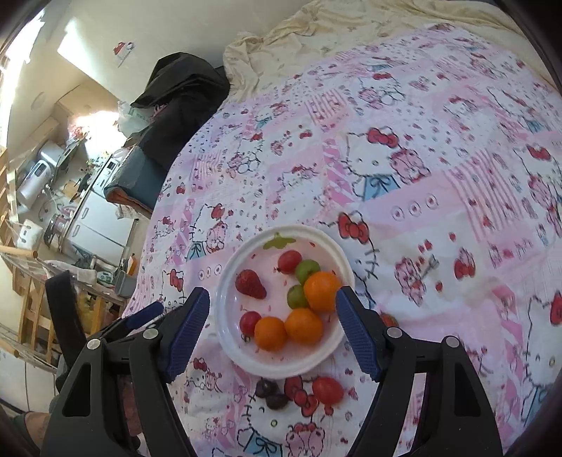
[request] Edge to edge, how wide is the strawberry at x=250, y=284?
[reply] 41 mm.
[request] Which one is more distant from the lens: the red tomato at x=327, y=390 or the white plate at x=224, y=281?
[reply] The white plate.
